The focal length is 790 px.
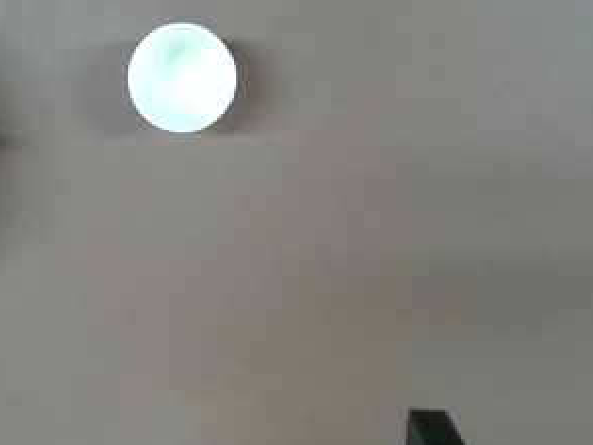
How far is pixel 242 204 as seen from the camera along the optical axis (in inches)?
25.51

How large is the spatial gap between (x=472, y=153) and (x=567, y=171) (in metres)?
0.078

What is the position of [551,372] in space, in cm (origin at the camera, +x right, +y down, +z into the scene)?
(20.9, 12.3, 68.5)

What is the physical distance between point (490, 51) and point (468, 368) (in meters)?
0.261

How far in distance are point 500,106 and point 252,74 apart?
20.0 cm

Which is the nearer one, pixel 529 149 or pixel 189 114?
pixel 189 114

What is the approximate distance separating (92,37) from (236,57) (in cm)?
11.9

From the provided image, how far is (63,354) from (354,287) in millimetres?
251

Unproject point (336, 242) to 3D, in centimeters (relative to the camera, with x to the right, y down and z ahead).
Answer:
(3.1, 1.6, 65.7)

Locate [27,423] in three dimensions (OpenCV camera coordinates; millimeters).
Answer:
(-232, 173, 675)

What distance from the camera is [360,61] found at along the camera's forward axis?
631 mm

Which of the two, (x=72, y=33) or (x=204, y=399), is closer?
(x=72, y=33)

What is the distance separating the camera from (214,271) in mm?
657

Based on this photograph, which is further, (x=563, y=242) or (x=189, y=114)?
(x=563, y=242)

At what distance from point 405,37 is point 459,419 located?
32.1 cm

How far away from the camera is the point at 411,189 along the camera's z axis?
0.652 metres

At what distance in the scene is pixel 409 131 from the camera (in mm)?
643

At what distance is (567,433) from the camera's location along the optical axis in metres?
0.696

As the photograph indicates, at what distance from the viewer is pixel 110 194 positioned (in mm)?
642

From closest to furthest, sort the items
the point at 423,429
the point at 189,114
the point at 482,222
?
the point at 423,429 < the point at 189,114 < the point at 482,222

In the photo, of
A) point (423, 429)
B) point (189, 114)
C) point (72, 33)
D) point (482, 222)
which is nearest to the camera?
point (423, 429)

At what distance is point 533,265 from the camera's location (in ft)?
2.191

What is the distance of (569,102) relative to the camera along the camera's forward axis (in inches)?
25.38
